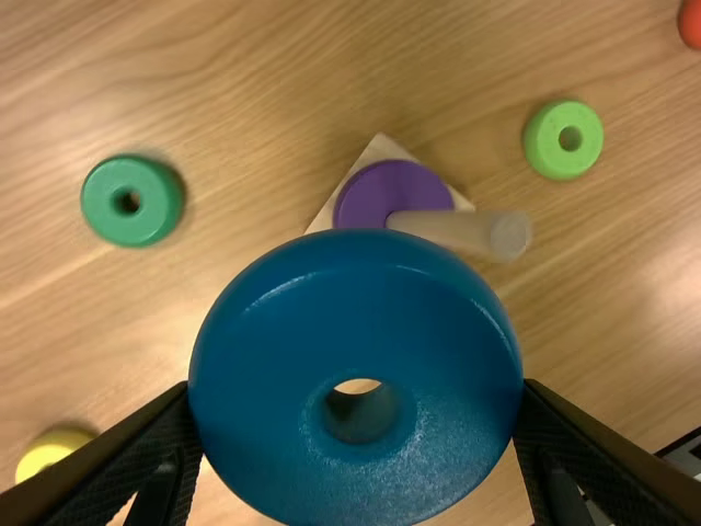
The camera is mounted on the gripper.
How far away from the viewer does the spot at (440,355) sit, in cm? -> 7.7 centimeters
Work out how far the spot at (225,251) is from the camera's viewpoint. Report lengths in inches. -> 11.3 inches
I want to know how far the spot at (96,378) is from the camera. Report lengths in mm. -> 288 millimeters
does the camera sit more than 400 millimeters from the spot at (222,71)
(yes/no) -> No
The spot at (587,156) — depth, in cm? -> 29.1 centimeters
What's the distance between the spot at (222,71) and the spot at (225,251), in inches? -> 4.6 inches
